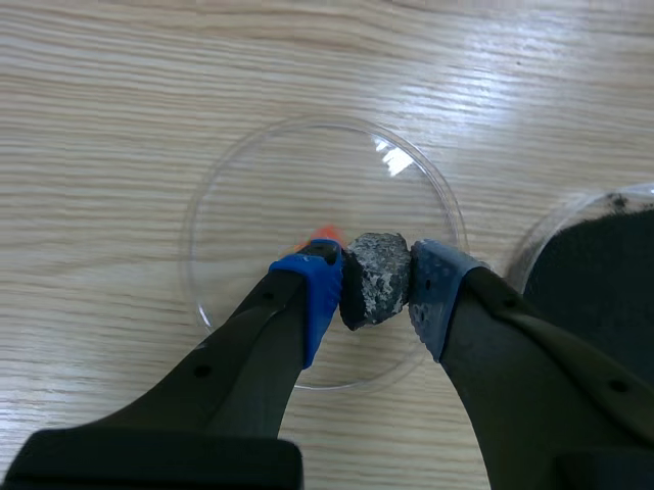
The z-distance from the camera to the grey-black mineral chunk at 373,298 is 13.3 cm.
Straight-line distance, the grey-black mineral chunk at 373,298 to the spot at 155,319: 7.6 cm.
As far as I can tell, the spot at 414,165 is 14.4 cm from the camera.
